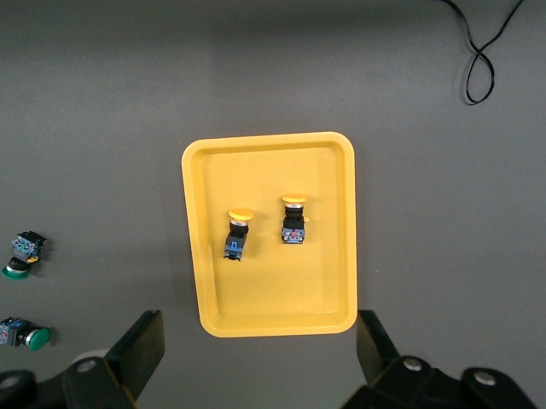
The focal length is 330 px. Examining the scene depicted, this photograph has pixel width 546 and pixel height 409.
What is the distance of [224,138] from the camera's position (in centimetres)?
53.0

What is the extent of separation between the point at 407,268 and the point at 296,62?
38.3 cm

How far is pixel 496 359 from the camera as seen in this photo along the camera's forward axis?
1.915 ft

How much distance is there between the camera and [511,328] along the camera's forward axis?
0.57 m

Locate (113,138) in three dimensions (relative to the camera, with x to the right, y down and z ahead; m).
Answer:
(-0.266, -0.111, 0.538)

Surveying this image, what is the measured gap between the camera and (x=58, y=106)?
533 millimetres

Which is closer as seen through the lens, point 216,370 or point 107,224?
point 107,224

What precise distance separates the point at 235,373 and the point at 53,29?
2.155 ft

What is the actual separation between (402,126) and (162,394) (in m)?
0.65

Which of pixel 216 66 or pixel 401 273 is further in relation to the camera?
pixel 401 273

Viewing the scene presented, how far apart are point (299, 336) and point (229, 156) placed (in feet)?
1.11

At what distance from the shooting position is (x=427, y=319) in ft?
1.89

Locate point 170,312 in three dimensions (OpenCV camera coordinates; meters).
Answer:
(-0.190, 0.192, 0.593)

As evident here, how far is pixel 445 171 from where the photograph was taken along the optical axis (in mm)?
525

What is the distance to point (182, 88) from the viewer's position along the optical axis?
1.700 feet

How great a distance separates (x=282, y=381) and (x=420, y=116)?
0.52 meters

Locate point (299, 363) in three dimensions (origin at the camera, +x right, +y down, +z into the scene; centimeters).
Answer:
(4.3, 28.9, 60.2)

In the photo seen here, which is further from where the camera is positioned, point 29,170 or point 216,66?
point 29,170

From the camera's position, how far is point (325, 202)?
54.0 cm

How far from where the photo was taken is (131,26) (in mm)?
504

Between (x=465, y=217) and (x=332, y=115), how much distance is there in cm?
27.6
